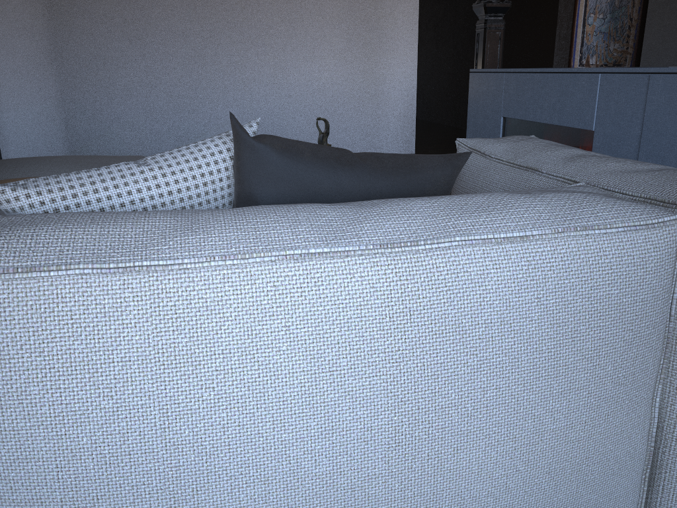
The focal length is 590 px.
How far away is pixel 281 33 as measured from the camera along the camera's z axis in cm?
552

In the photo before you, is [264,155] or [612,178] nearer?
[264,155]

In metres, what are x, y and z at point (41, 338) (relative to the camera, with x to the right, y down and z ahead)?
(-0.34, 0.09, 0.68)

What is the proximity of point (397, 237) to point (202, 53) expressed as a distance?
517 centimetres

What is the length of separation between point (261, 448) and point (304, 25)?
5.38 m

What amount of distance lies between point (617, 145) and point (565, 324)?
1.98 m

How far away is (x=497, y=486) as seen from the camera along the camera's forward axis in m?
0.85

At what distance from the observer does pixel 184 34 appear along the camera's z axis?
5.35 metres

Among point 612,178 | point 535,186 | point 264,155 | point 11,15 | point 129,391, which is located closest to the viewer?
point 129,391

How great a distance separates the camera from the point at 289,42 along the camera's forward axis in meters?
5.56

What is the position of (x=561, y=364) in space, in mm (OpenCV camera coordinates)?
(316, 151, 829)

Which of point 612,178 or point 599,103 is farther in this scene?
point 599,103

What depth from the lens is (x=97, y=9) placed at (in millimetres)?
5141

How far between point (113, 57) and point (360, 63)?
2.30 metres

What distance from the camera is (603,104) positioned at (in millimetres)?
2573

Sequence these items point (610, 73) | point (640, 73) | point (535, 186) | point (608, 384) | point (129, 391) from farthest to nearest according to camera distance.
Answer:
point (610, 73), point (640, 73), point (535, 186), point (608, 384), point (129, 391)

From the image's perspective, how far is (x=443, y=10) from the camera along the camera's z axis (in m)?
8.85

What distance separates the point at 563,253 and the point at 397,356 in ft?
0.90

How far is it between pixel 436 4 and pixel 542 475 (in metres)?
9.38

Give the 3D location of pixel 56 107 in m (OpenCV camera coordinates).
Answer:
(-2.55, -1.36, 5.30)

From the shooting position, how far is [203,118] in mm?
5601

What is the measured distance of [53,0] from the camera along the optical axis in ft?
16.6
